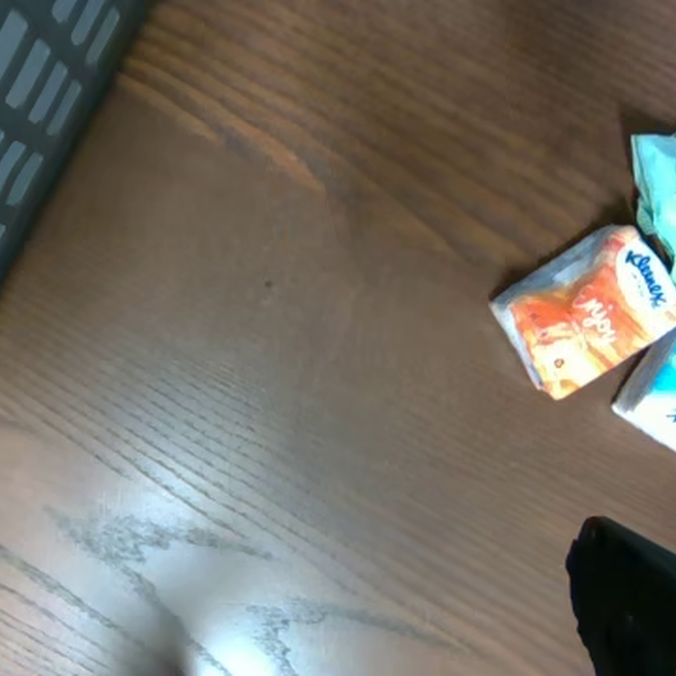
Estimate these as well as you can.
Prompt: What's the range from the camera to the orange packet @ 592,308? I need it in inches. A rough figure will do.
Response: 11 inches

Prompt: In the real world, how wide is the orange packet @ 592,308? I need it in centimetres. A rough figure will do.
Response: 7 centimetres

